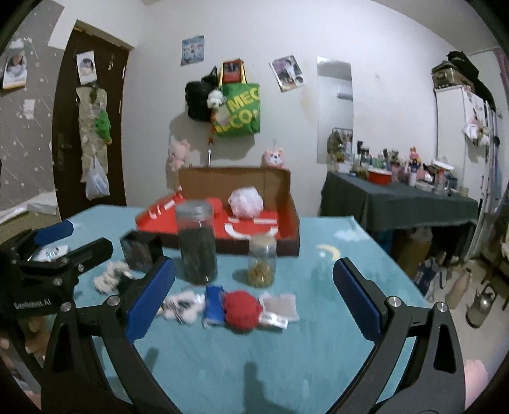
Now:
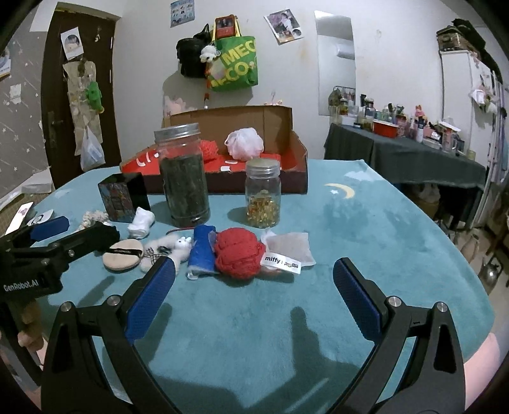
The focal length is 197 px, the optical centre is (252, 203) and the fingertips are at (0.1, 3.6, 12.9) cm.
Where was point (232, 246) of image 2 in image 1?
[238, 306]
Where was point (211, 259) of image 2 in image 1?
[221, 313]
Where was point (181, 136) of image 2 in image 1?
[198, 214]
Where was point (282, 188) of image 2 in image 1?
[278, 252]
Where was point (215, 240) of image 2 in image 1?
[224, 300]
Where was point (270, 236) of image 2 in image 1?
[266, 298]
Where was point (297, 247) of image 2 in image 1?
[286, 306]
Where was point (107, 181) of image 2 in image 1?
[128, 238]
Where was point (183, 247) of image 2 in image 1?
[199, 303]
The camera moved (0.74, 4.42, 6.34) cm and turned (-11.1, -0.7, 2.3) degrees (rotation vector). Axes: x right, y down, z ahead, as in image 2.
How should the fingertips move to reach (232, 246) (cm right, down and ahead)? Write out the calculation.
In image 1: (238, 306)
Lens distortion: too large to triangulate
Depth ≈ 16.6 cm
Right of the camera = (x - centre x) * depth / focal length = (232 - 252) * 16.6 / 197 = -1.7 cm
Down from the camera = (y - centre y) * depth / focal length = (246 - 203) * 16.6 / 197 = 3.6 cm
From the fingertips = (right, down, depth) - fingertips = (-1.7, 3.6, 16.6) - (0.1, 3.6, 12.9) = (-1.8, 0.0, 3.7) cm
If I closed now, would that point be between the fingertips? no
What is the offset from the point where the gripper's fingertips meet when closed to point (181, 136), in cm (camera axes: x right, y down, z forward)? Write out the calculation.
In image 1: (198, 214)
Lens distortion: too large to triangulate
Depth ≈ 19.3 cm
Right of the camera ≈ -7.7 cm
Down from the camera ≈ -7.2 cm
From the fingertips = (right, down, depth) - fingertips = (-7.7, -7.2, 19.3) - (0.1, 3.6, 12.9) = (-7.8, -10.8, 6.4) cm
If I closed now, would that point be between the fingertips? no
